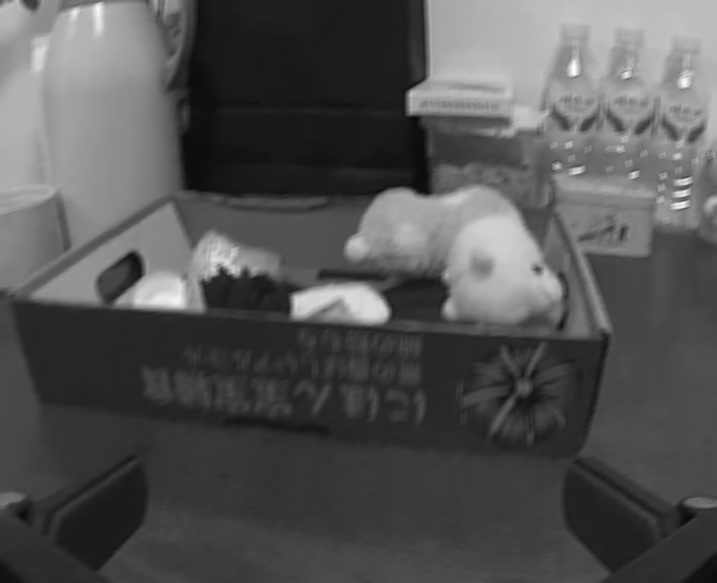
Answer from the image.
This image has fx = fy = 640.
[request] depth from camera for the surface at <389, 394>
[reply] 30.9cm
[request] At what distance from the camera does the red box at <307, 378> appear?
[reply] 31.3cm
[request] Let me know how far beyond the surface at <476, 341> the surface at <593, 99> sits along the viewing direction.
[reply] 34.2cm
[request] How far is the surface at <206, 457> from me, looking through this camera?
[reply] 31.3cm
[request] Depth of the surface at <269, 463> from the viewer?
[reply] 31.0cm
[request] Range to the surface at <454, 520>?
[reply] 26.9cm
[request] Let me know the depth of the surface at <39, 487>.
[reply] 28.3cm
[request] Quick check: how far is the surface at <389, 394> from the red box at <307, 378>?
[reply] 4.1cm
